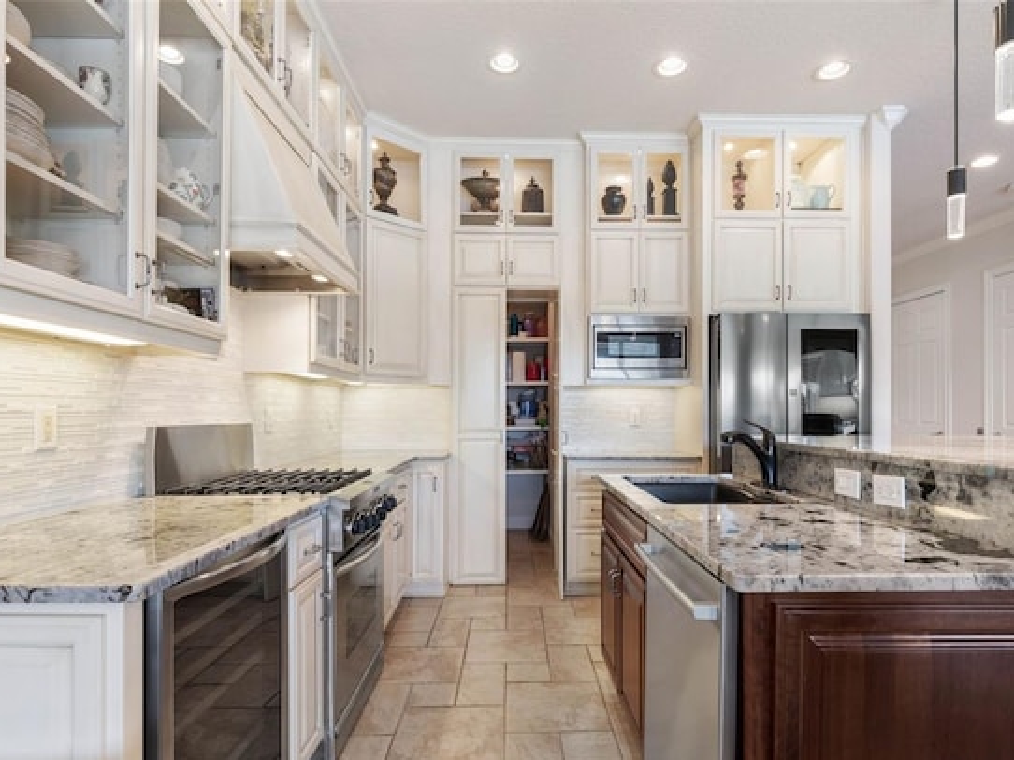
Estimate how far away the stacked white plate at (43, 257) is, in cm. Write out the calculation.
Edge pixels: (6, 242), (80, 265)
Actual size ≈ 15.8 cm
Size in the image = √((80 − 6)² + (265 − 242)²) = 77 px
Focal length ≈ 580 px
Depth = focal length × actual size ÷ size in the image = 580 × 15.8 ÷ 77 = 119.0 cm
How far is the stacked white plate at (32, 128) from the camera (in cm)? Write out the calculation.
Edge pixels: (7, 87), (52, 169)
Actual size ≈ 18.7 cm
Size in the image = √((52 − 7)² + (169 − 87)²) = 94 px
Depth = focal length × actual size ÷ size in the image = 580 × 18.7 ÷ 94 = 115.4 cm
